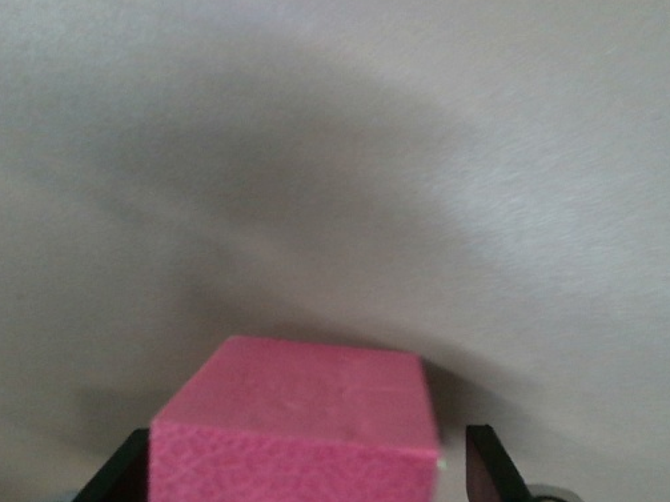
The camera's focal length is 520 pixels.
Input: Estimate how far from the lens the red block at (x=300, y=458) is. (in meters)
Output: 0.103 meters.
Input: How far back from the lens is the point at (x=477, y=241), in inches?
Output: 5.9 inches.
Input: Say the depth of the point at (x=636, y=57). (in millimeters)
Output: 140 millimeters.
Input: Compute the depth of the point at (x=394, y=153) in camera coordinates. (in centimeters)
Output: 14.9 centimeters.
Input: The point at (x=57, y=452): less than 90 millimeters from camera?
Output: No.
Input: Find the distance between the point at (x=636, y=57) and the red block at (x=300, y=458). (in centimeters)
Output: 13.7 centimeters.
